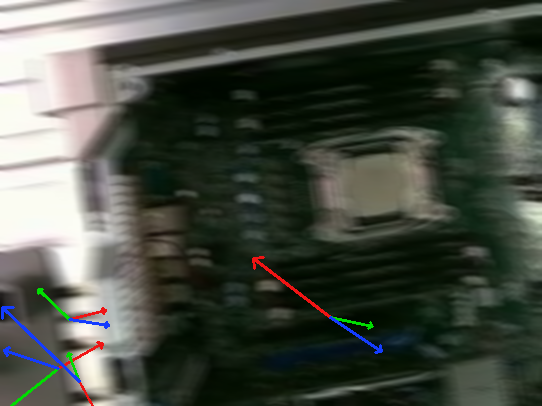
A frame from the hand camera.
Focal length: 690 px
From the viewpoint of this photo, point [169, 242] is 481 millimetres away.
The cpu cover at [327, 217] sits 498 millimetres from the camera.
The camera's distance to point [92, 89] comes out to 354 millimetres.
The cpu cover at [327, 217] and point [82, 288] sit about 193 millimetres from each other.
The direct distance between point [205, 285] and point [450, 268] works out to 177 millimetres.
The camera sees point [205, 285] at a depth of 507 millimetres.
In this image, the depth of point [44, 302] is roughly 532 millimetres.
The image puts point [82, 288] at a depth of 536 millimetres.
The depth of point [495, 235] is 497 millimetres.
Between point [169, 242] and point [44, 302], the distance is 120 millimetres.
